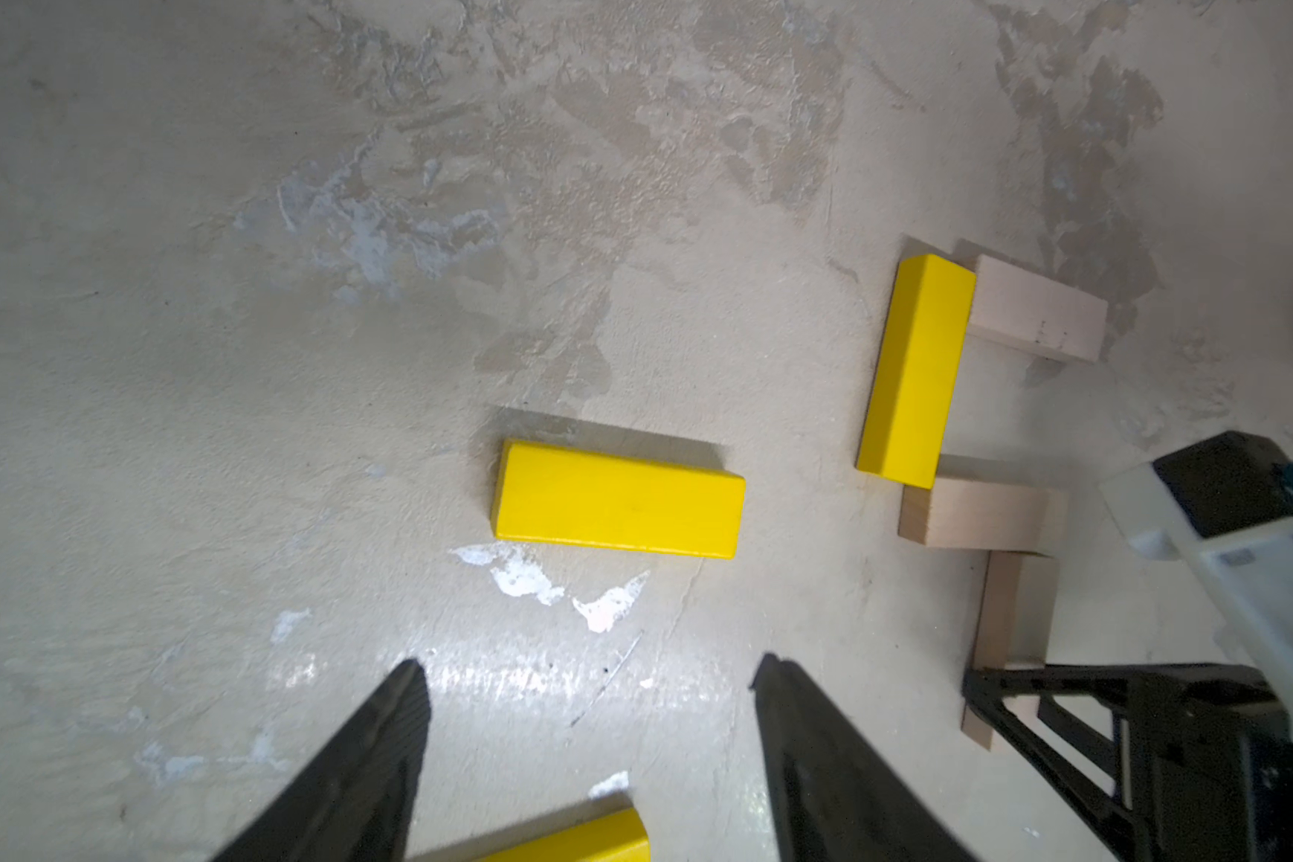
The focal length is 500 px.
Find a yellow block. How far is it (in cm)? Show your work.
Pixel: (575, 497)
Edges: (497, 487), (739, 524)
Apparent size = √((739 - 497)² + (524 - 487)²) = 245 px
True size ≈ 9.0 cm
Distance from the camera = focal length × true size / apparent size = 500 × 9.0 / 245 = 18.4 cm
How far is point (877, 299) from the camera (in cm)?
22.4
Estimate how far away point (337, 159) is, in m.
0.157
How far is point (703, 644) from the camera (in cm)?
20.6
